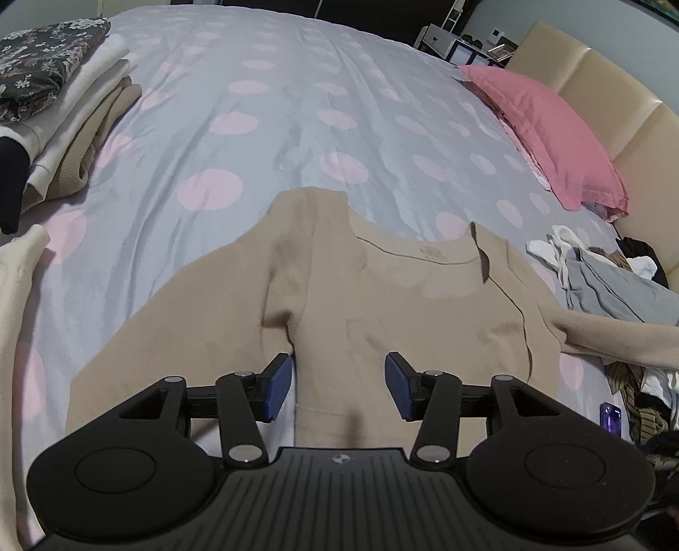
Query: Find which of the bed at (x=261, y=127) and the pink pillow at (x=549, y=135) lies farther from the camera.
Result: It would be the pink pillow.
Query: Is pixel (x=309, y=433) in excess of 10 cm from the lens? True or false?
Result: True.
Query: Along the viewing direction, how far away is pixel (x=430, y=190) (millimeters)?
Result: 476 mm, roughly.
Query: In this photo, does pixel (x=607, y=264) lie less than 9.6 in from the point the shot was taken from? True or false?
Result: False.
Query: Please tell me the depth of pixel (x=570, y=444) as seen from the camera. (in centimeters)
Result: 5.1 cm or so.
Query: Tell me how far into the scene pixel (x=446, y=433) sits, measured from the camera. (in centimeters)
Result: 6.5 cm, roughly.
